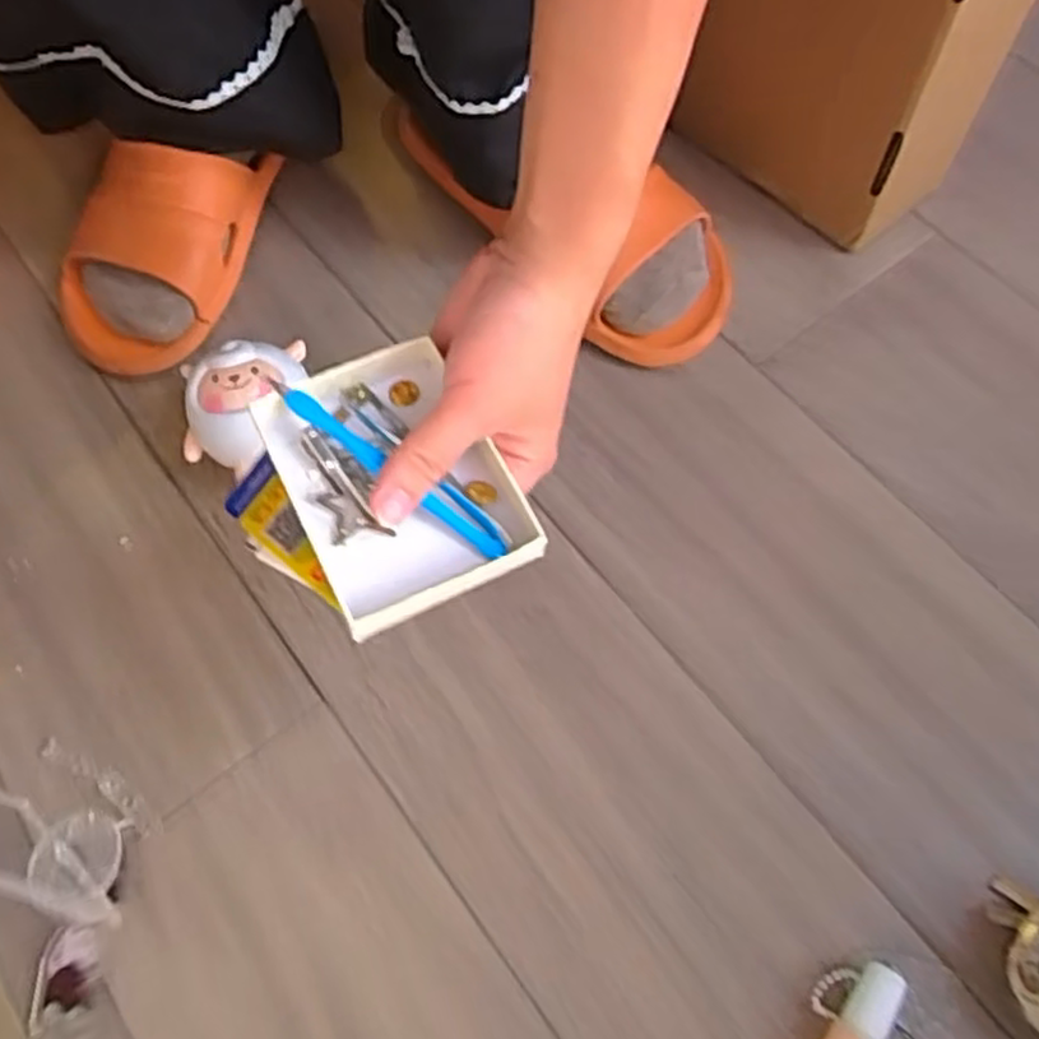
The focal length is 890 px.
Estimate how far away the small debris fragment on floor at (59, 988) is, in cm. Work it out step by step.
Endpoints: (62, 925), (41, 1034)
Physical size ≈ 4.9 cm
Size in pixels = √((62 − 41)² + (1034 − 925)²) = 111 px
Depth = focal length × physical size ÷ size in pixels = 890 × 4.9 ÷ 111 = 39.3 cm
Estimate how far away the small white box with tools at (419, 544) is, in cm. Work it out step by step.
Endpoints: (343, 362), (452, 599)
Physical size ≈ 9.2 cm
Size in pixels = √((452 − 343)² + (599 − 362)²) = 261 px
Depth = focal length × physical size ÷ size in pixels = 890 × 9.2 ÷ 261 = 31.4 cm
